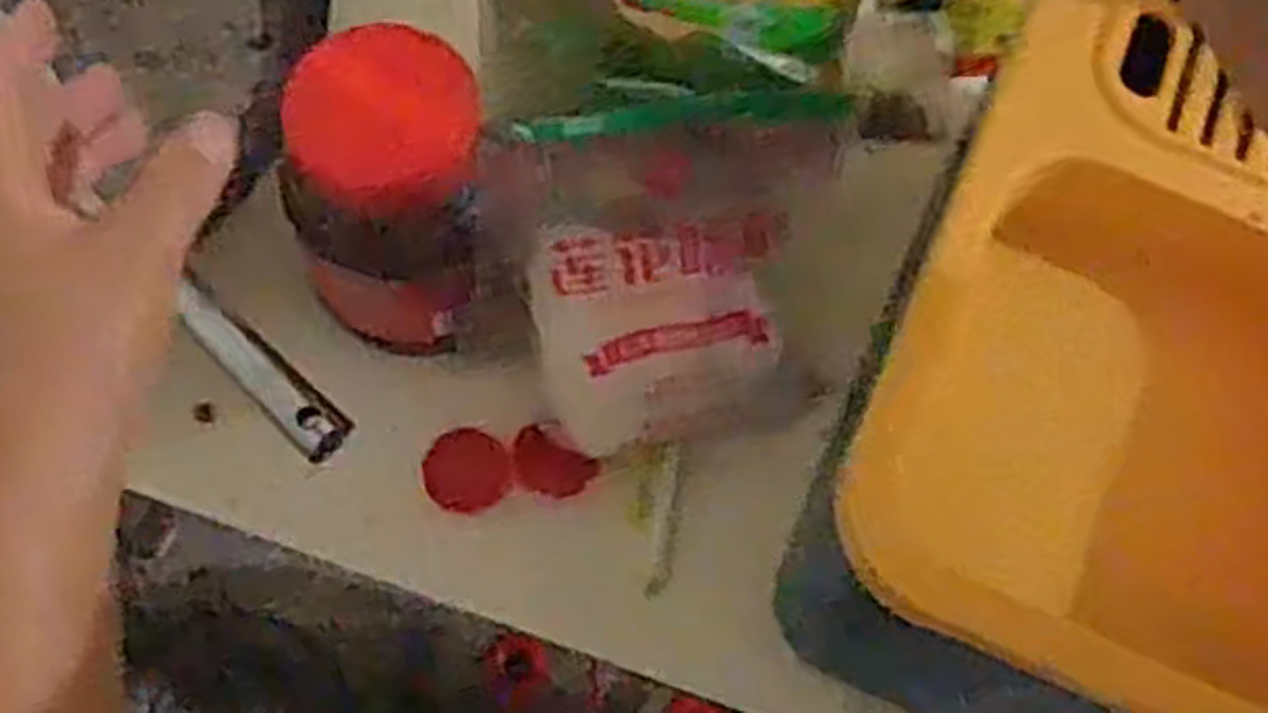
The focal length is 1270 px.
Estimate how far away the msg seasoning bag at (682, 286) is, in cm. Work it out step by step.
Edges: (682, 126), (682, 437)
Physical size: about 14.0 cm
Size in the image = 437 - 126 = 311 px
Distance = focal length * physical size / size in the image = 1270 * 14.0 / 311 = 57.2 cm
